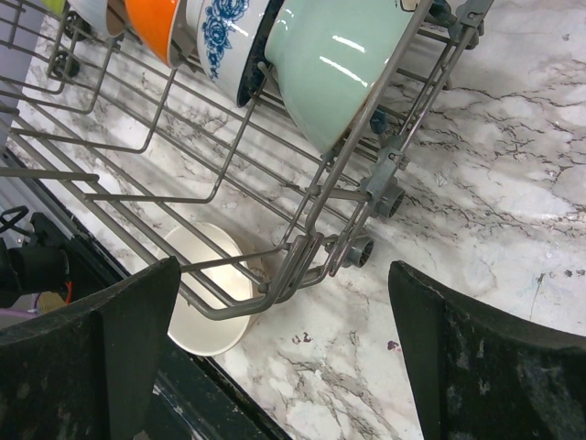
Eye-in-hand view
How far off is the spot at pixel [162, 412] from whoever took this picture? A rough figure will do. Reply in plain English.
The camera sees the spot at pixel [162, 412] at a depth of 42 cm.
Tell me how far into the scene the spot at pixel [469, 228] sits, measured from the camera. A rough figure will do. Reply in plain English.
The spot at pixel [469, 228] is at a depth of 27 cm.
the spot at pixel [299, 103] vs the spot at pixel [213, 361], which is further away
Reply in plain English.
Checking the spot at pixel [299, 103] against the spot at pixel [213, 361], the farther from the camera turns out to be the spot at pixel [213, 361].
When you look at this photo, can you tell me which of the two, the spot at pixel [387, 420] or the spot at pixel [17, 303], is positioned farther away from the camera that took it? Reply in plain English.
Of the spot at pixel [387, 420] and the spot at pixel [17, 303], the more distant from the viewpoint is the spot at pixel [17, 303].
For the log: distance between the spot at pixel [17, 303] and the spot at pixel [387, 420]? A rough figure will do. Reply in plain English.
Between the spot at pixel [17, 303] and the spot at pixel [387, 420], the distance is 58 cm.
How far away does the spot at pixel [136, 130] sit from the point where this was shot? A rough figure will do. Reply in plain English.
The spot at pixel [136, 130] has a depth from the camera of 44 cm.
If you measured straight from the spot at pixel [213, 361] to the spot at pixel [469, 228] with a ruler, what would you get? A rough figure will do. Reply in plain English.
Going straight from the spot at pixel [213, 361] to the spot at pixel [469, 228] covers 30 cm.
